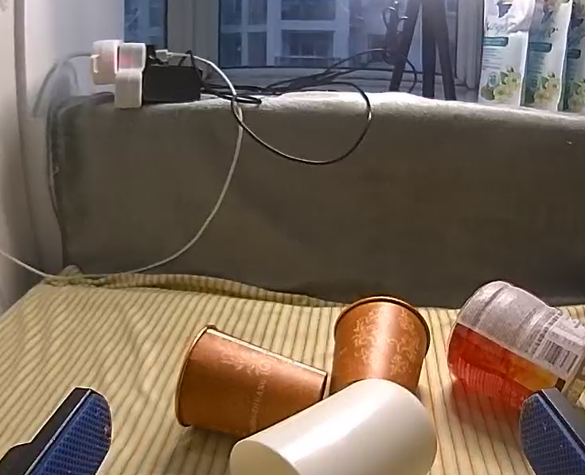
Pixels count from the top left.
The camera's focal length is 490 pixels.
Input: Taking depth into account, what's the distance between the spot at pixel (9, 177) and the spot at pixel (349, 93)? In mm, please. Reply in plain English.
Output: I get 406 millimetres.
Input: Check which of the spot at pixel (153, 15) and the spot at pixel (483, 312) is farther from the camera. Reply in plain English.
Output: I'd go with the spot at pixel (153, 15).
Input: the depth at the spot at pixel (497, 328)? In mm, please. Reply in plain English.
Output: Approximately 308 millimetres.
Input: Where along the depth axis is the spot at pixel (349, 93), counting from the camera? In mm, please. Reply in plain English.
Output: Somewhere near 507 millimetres.
Input: Nearer to camera: the spot at pixel (9, 177), or the spot at pixel (205, 454)? Reply in plain English.
Output: The spot at pixel (205, 454) is in front.
Input: I'm wondering how far the spot at pixel (497, 328) is from the spot at pixel (483, 312). In mm, please. Reply in plain English.
Output: Looks like 16 millimetres.
